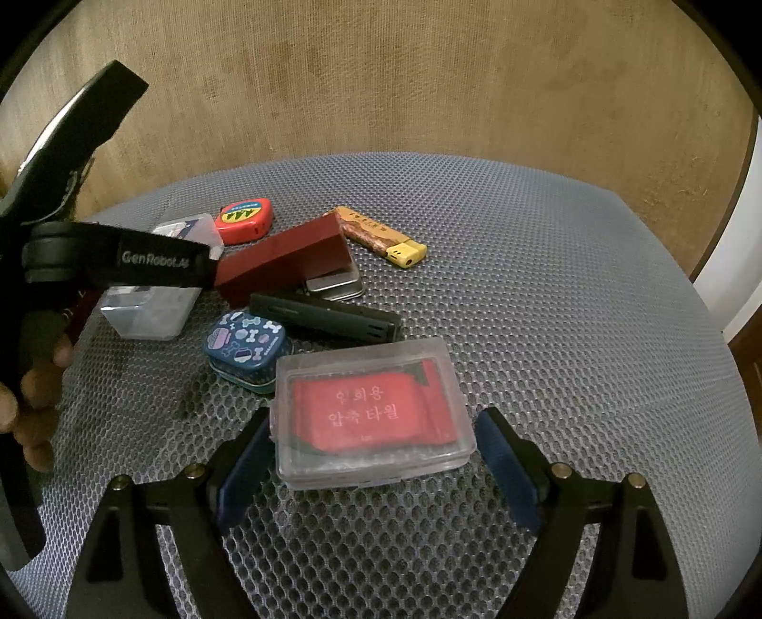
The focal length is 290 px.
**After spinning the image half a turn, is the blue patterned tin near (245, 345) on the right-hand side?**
yes

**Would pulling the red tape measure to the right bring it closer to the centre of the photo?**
yes

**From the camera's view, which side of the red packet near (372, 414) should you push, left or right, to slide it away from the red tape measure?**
left

